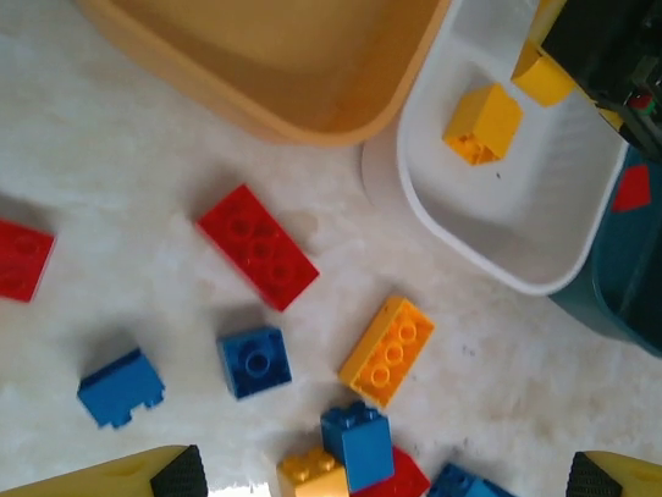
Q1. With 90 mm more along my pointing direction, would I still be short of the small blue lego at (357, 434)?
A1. Yes

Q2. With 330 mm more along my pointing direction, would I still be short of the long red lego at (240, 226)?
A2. No

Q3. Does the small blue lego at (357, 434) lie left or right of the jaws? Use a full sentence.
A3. In the photo, the small blue lego at (357, 434) is found to the left of the gripper.

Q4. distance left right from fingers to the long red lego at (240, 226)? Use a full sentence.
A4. The left-right offset of the long red lego at (240, 226) with respect to the end effector is 76 mm to the left.

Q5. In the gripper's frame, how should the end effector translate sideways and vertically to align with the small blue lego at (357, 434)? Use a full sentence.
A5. To center the small blue lego at (357, 434) on the tool axis, the gripper moves 17 mm to the left and 123 mm down.

